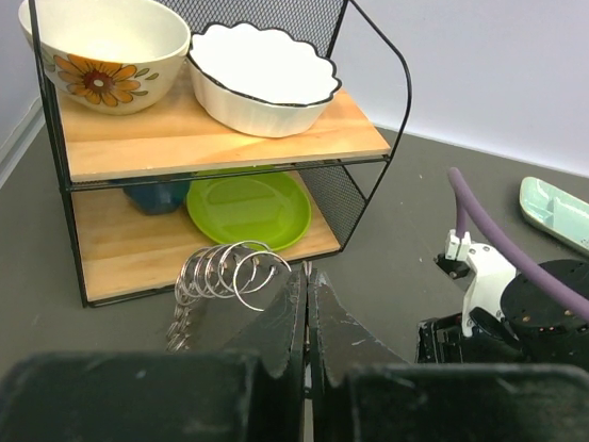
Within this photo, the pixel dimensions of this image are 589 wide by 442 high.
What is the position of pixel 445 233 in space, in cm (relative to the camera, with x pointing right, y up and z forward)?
(22.5, -1.9, 61.2)

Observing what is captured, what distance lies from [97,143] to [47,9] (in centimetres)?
10.8

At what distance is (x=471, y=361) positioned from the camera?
0.296 meters

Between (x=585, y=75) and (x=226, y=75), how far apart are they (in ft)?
2.279

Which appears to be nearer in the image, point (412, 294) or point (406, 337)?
point (406, 337)

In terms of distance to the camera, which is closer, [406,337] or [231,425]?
[231,425]

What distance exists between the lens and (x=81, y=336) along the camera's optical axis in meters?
0.383

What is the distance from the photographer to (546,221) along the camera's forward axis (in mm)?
685

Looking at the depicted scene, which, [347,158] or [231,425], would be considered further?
[347,158]

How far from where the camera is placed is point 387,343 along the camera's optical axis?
460 mm

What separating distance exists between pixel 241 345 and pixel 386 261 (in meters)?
0.479

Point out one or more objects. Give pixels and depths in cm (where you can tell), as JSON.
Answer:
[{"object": "flowered bowl", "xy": [103, 35], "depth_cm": 35.0}, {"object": "keyring", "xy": [226, 274]}, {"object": "scalloped white bowl", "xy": [263, 71], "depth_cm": 37.6}, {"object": "green plate", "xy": [248, 205], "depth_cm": 50.9}]

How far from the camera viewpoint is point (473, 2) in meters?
0.633

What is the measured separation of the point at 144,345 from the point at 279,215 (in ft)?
0.696

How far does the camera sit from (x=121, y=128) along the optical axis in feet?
1.094

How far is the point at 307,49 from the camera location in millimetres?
416

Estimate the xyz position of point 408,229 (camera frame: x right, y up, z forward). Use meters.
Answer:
(0.164, -0.012, 0.596)

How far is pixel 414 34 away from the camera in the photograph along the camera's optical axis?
2.192ft
